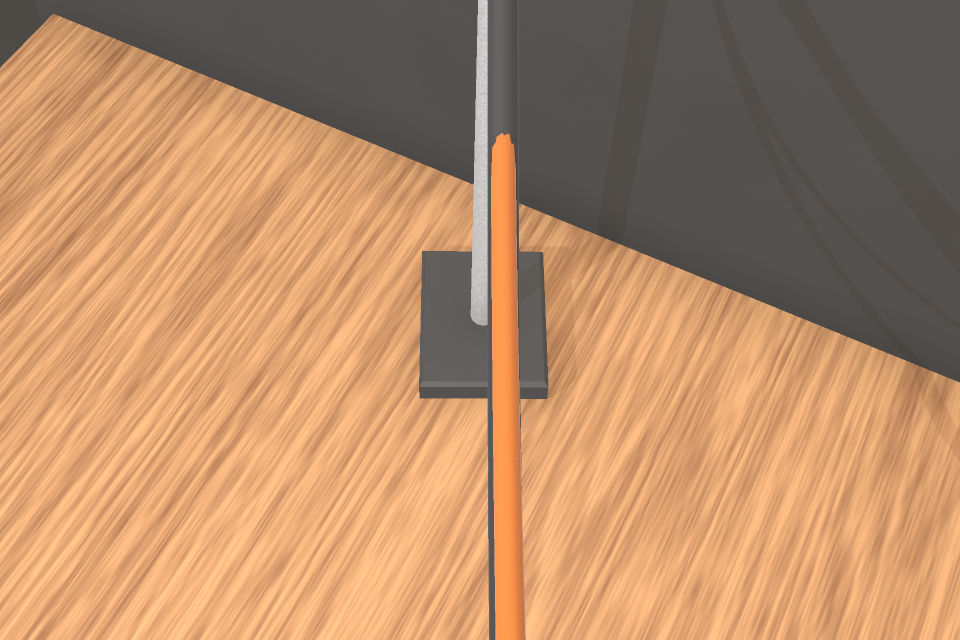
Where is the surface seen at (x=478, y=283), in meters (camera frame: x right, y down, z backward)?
(-0.001, -0.017, -0.590)

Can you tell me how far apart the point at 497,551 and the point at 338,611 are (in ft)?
0.84

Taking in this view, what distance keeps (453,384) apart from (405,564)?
3.46 inches

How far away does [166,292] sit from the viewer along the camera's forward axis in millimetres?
644

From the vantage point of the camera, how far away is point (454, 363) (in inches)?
23.90

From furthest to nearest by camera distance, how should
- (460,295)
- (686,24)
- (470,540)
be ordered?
(460,295)
(470,540)
(686,24)

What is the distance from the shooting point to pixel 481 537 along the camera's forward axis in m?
0.57

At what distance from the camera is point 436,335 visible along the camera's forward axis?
2.019ft

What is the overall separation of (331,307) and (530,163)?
0.12m

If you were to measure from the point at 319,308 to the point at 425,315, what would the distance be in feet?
0.19

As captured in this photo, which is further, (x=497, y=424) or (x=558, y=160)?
(x=558, y=160)

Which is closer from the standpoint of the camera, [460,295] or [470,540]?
[470,540]

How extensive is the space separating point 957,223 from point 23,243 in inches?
17.86

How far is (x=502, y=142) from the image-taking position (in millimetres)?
367

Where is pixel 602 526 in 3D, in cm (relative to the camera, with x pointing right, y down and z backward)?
(5.6, 9.4, -57.9)

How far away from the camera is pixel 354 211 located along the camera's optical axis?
674 mm

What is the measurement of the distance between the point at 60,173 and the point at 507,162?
39.6 centimetres

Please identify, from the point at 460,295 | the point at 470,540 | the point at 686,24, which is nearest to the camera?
the point at 686,24

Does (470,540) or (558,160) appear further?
(558,160)

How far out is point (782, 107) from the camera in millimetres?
539

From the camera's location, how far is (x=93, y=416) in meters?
0.60

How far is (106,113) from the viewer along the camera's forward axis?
708 millimetres

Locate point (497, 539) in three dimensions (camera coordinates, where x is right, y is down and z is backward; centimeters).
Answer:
(0.4, 5.5, -31.8)
